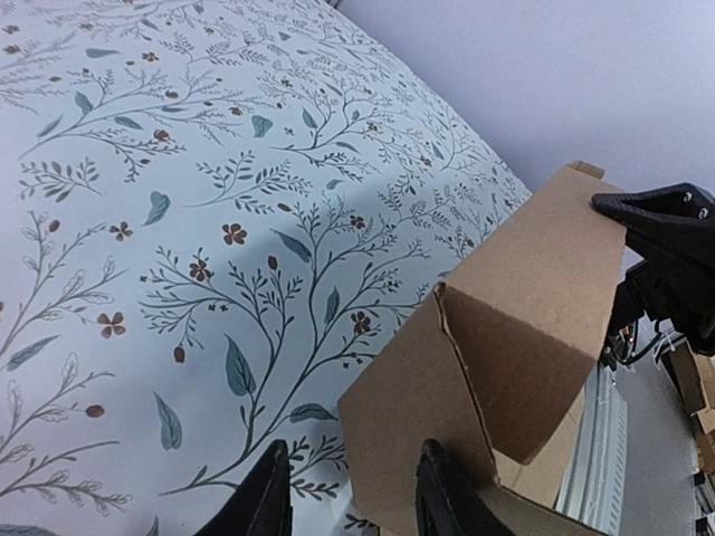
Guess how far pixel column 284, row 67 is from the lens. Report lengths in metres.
0.380m

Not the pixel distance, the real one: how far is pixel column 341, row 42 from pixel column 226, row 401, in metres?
0.546m

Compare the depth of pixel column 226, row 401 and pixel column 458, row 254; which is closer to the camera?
pixel column 226, row 401

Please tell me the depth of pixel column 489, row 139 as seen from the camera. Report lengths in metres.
0.675m

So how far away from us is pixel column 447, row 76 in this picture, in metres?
0.665m

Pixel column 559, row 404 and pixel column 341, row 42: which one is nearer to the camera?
pixel column 559, row 404

